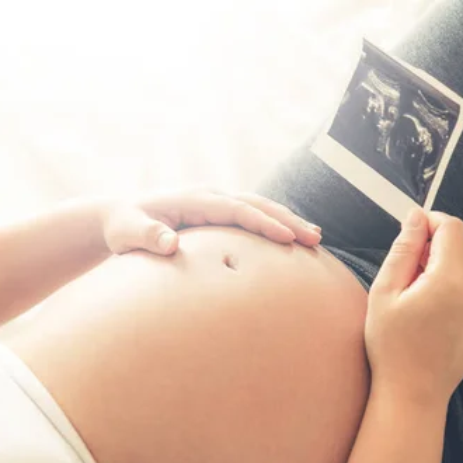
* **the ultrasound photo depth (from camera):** 77.1cm
